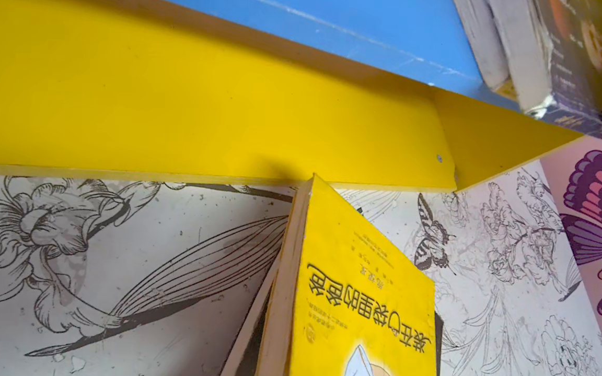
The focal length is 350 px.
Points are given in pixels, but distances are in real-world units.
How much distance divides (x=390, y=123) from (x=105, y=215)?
30.4 cm

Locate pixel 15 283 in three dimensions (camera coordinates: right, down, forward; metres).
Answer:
(-0.148, 0.046, 0.164)

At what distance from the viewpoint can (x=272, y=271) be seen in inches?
9.80

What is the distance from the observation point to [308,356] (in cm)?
16.9

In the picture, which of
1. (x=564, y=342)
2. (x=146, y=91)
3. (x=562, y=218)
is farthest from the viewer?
(x=562, y=218)

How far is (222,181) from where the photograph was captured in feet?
0.848

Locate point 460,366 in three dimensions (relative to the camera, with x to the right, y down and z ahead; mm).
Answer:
(152, 163, 342)

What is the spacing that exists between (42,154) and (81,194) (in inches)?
1.12

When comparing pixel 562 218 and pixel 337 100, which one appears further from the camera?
pixel 562 218

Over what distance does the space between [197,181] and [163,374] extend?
4.76 inches

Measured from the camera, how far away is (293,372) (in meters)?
0.158

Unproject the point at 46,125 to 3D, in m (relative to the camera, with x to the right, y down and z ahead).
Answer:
(-0.147, -0.033, 0.193)

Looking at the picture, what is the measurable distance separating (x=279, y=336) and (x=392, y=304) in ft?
0.359

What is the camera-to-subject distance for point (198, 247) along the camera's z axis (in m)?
0.231

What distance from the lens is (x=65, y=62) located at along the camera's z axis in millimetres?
214

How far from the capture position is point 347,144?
349 millimetres

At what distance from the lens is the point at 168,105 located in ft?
0.811

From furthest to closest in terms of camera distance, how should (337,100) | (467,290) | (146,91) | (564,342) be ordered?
(564,342), (467,290), (337,100), (146,91)

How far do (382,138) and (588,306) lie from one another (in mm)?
442

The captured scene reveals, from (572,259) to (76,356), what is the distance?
0.687 m

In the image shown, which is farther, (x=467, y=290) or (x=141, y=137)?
(x=467, y=290)

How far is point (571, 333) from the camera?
501 millimetres

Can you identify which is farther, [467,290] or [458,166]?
[458,166]
